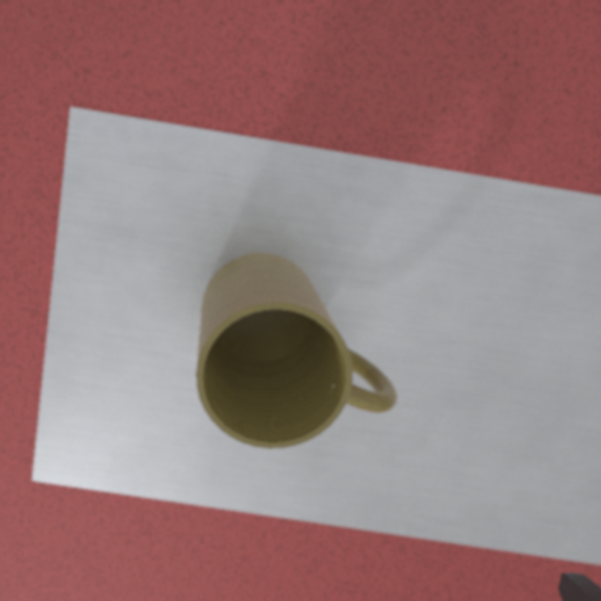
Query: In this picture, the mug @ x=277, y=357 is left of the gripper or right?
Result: right
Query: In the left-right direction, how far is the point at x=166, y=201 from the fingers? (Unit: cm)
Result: 3.6 centimetres to the left
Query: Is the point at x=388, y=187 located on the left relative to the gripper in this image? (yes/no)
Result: no
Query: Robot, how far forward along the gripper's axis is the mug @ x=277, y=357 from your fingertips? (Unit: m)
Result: about 0.267 metres
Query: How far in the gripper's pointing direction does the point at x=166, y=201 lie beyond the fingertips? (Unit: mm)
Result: about 274 millimetres
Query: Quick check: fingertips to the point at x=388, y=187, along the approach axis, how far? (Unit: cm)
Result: about 27.4 centimetres
